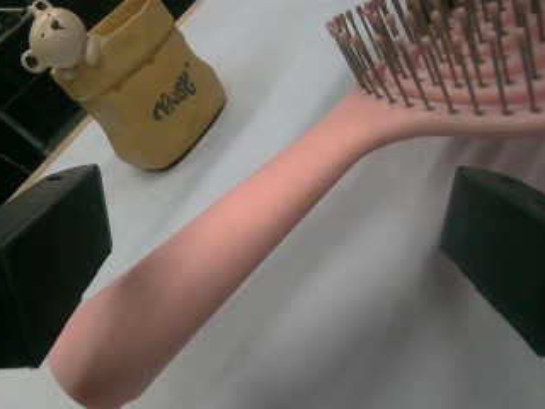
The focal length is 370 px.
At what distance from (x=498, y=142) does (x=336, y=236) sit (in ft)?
0.21

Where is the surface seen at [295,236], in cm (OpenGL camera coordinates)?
(0.9, -1.3, -15.1)

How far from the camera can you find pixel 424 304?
0.365 ft

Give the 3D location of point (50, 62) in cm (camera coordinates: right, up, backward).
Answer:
(-10.9, 7.0, -17.6)

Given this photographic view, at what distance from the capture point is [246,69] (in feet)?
0.88

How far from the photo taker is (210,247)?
0.295ft

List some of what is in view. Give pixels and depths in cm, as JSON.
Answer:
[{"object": "yellow pouch", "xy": [152, 94], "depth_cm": 20.6}, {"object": "pink hairbrush", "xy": [254, 213], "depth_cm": 9.2}]

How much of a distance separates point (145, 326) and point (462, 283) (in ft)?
0.29

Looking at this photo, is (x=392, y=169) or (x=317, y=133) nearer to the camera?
(x=317, y=133)

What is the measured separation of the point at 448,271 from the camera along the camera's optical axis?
114 mm

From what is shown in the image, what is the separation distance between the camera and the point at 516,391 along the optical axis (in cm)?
9.0

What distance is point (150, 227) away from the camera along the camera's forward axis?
204 mm

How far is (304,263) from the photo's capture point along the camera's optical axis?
0.14m

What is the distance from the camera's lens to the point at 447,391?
9.6 centimetres

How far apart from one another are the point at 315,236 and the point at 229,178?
0.07 metres

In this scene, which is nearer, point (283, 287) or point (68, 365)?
point (68, 365)

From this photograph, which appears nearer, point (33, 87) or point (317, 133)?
point (317, 133)

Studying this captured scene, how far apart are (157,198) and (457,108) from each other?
175 mm
